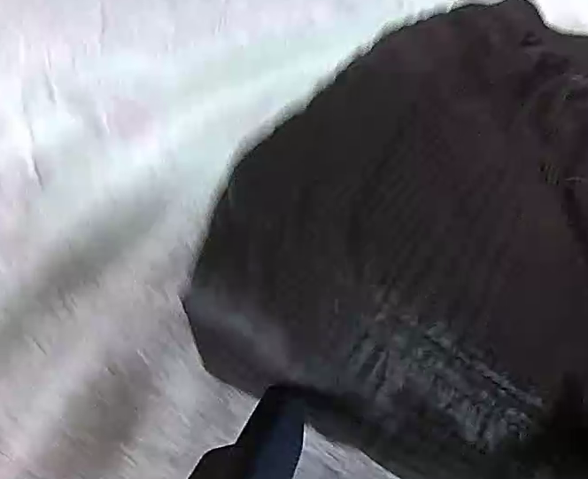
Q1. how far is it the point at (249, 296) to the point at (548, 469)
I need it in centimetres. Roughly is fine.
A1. 8 cm

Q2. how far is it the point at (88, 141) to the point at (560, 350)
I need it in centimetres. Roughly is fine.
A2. 20 cm

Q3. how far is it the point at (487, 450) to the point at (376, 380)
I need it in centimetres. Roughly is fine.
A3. 3 cm

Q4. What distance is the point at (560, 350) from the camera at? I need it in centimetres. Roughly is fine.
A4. 11 cm

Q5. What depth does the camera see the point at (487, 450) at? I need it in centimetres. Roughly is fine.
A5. 10 cm

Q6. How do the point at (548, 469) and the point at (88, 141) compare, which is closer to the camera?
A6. the point at (548, 469)

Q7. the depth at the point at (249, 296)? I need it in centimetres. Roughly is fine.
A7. 12 cm

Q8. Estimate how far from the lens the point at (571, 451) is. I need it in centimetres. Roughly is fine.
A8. 10 cm

